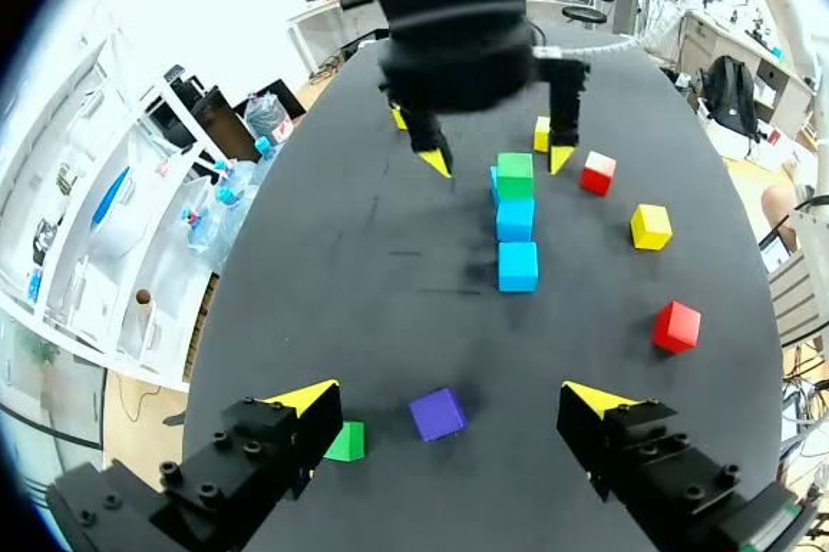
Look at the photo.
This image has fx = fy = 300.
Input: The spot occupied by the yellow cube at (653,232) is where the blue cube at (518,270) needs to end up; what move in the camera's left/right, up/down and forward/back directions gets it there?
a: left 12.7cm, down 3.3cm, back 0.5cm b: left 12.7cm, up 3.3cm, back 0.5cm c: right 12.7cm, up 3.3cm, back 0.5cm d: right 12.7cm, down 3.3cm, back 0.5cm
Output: c
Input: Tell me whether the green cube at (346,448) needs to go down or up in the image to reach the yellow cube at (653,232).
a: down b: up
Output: b
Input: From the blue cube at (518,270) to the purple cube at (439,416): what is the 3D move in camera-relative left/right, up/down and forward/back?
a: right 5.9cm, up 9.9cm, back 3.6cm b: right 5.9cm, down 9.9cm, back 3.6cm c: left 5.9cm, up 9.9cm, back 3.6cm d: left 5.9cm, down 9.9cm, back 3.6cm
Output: d
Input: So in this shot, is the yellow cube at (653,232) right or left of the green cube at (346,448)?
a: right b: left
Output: a
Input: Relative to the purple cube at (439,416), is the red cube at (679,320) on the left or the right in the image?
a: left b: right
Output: b
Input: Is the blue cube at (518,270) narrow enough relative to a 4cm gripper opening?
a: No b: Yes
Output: b
